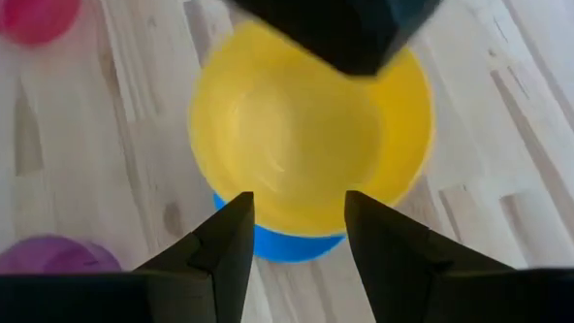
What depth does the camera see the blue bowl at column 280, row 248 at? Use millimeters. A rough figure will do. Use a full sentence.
In this image, the depth of the blue bowl at column 280, row 248 is roughly 255 mm.
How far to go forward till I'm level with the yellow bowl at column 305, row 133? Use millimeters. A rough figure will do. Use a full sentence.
The forward distance from the fingertips along the gripper's pointing direction to the yellow bowl at column 305, row 133 is 83 mm.
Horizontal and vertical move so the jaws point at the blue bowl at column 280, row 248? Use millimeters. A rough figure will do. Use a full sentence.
Pointing the fingers straight at the blue bowl at column 280, row 248 calls for a shift of 6 mm to the left and 109 mm down.
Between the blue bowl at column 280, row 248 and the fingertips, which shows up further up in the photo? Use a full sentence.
The fingertips are further up in the photo.
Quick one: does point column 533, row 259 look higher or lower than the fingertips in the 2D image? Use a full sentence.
In the 2D image, point column 533, row 259 appears lower than the fingertips.
